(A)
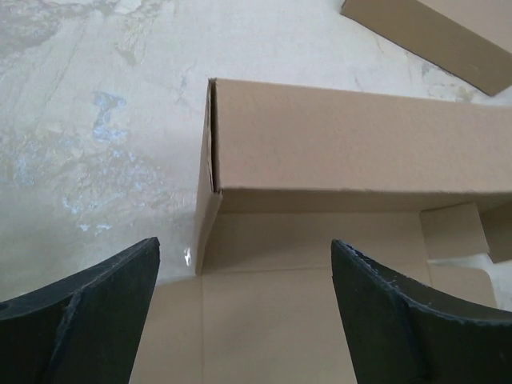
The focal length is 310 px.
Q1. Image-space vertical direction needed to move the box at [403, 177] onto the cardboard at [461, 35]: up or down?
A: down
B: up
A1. B

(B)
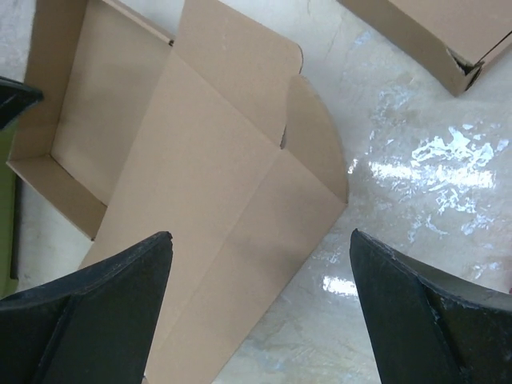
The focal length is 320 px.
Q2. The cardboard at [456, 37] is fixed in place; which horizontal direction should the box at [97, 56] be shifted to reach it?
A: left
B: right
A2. B

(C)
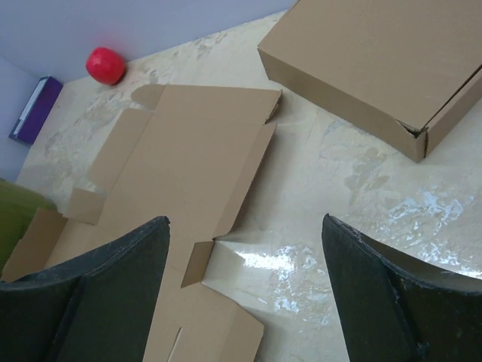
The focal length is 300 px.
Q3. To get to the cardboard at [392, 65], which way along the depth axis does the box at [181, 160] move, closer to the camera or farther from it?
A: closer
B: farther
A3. A

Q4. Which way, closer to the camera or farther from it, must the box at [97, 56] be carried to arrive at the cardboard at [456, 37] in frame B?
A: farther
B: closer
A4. B

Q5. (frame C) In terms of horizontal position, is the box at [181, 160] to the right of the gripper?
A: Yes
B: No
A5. B

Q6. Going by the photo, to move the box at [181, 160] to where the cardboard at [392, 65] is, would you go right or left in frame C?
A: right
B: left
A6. A

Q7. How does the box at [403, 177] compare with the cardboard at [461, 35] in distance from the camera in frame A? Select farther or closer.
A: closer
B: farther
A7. A

